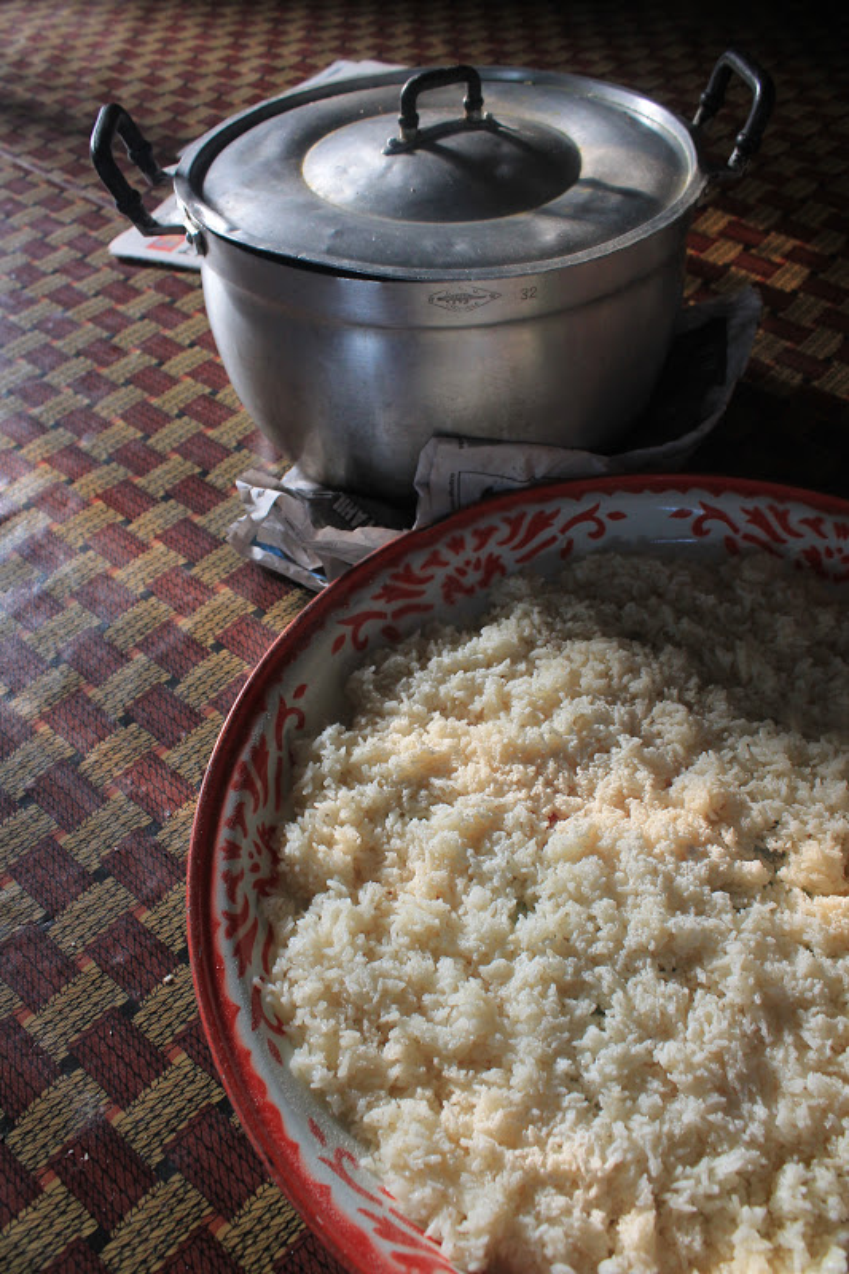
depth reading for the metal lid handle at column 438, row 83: 72.2 centimetres.
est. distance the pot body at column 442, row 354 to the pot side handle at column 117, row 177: 24.6 centimetres.
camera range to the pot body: 69.0 centimetres.
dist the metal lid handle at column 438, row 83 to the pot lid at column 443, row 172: 5.5 centimetres.
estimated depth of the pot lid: 71.9 centimetres.
